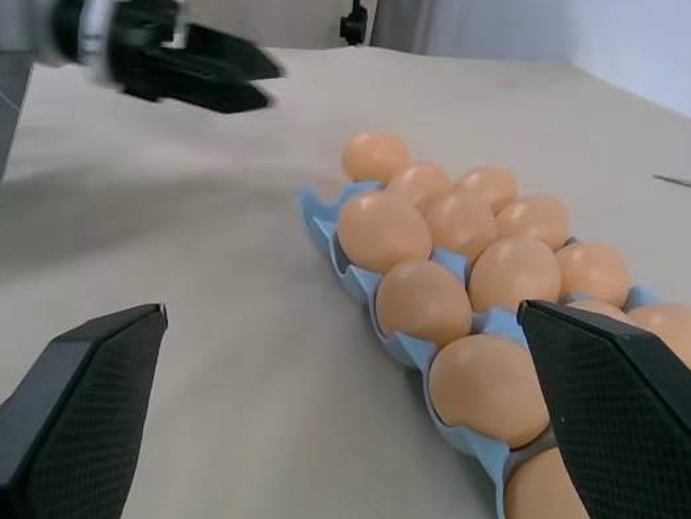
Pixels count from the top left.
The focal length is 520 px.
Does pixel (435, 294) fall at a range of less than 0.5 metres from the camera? Yes
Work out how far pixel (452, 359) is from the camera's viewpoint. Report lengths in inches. Approximately 7.6 inches
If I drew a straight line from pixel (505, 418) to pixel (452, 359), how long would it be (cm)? Approximately 2.7 centimetres
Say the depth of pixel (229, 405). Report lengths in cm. Approximately 20.9 centimetres
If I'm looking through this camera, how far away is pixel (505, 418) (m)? Approximately 0.186 metres
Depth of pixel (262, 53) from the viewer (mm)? Approximately 345 millimetres
